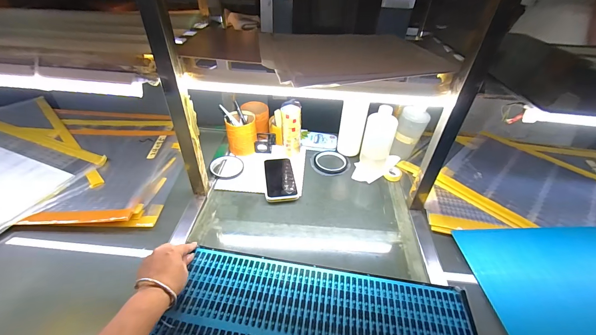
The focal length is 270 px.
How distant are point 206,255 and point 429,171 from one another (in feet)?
1.562

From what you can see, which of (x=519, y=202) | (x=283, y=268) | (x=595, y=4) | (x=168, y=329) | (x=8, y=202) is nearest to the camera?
(x=168, y=329)

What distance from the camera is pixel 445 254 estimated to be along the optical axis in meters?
0.554

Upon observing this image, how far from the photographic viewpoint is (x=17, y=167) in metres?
0.679

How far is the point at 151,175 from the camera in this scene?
676 mm

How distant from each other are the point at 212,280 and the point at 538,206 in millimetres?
754

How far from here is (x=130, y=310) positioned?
0.349 metres

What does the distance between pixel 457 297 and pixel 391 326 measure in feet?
0.449

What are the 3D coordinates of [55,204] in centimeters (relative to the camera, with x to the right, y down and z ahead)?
(-52.5, 8.1, 59.2)

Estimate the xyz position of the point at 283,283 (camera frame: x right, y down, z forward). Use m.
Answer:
(-0.025, 0.207, 0.489)

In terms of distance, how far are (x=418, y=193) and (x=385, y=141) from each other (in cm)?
16.2

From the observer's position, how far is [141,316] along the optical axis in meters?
0.348

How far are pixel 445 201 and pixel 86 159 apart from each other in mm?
902

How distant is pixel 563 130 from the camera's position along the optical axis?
1.175 m

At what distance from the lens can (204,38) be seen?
24.31 inches

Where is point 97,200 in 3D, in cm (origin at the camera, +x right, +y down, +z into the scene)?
(-43.9, 7.1, 59.8)

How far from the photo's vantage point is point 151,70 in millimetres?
461

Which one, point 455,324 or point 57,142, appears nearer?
point 455,324

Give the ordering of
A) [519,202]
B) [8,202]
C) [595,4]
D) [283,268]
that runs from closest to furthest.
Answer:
1. [283,268]
2. [8,202]
3. [519,202]
4. [595,4]

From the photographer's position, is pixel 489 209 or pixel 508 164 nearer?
pixel 489 209

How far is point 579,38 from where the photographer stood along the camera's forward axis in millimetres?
1014

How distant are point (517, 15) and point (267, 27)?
3.778 feet

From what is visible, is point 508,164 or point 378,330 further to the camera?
point 508,164
